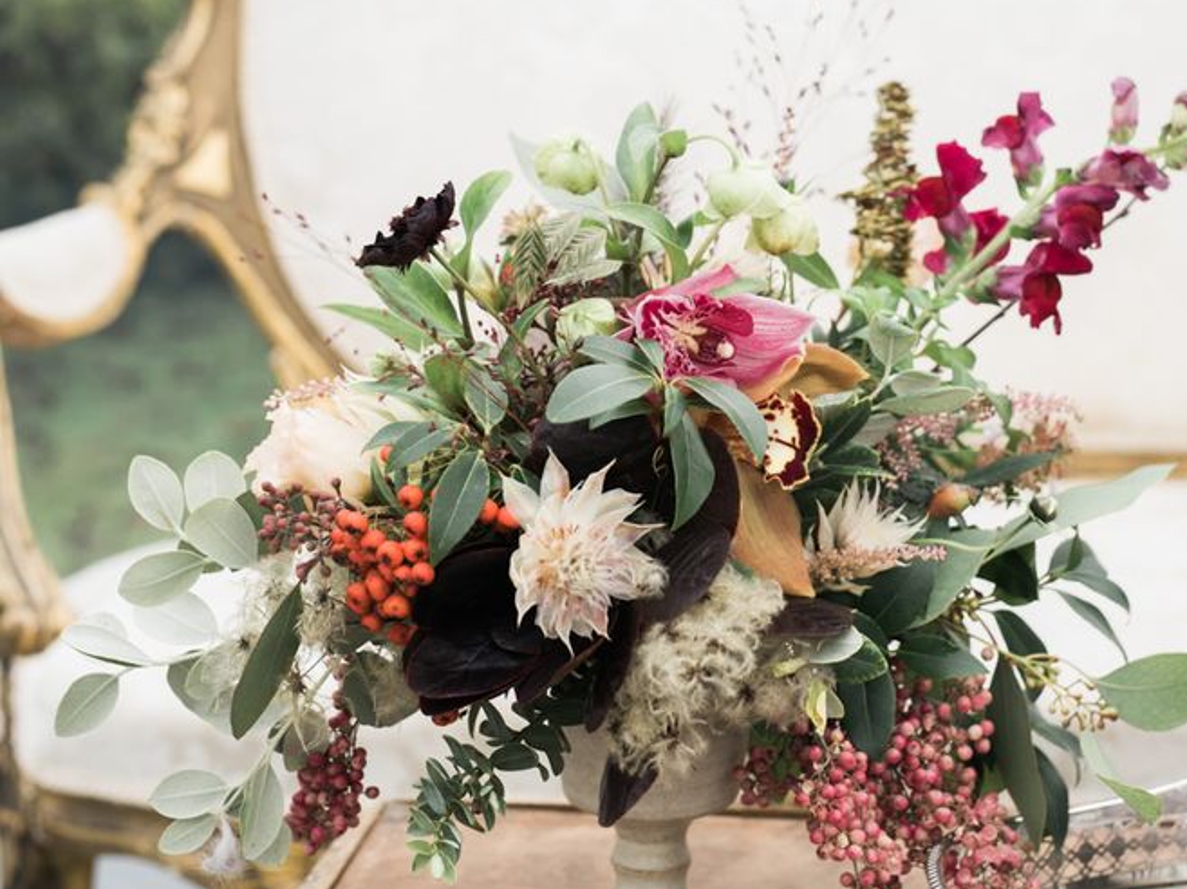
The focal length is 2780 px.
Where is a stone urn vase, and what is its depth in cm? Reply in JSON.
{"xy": [654, 859], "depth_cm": 124.3}
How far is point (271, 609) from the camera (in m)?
1.120
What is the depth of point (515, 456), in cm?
110.9
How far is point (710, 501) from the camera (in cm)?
109.0
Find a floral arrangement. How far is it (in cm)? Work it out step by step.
Location: (682, 517)
Endpoints: (67, 698), (1160, 472)
Size in pixels = sqrt((1160 - 67)**2 + (698 - 472)**2) = 1116 px
Physical size ~ 45.3 cm
Depth = focal length * physical size / size in pixels = 2780 * 45.3 / 1116 = 112.8 cm
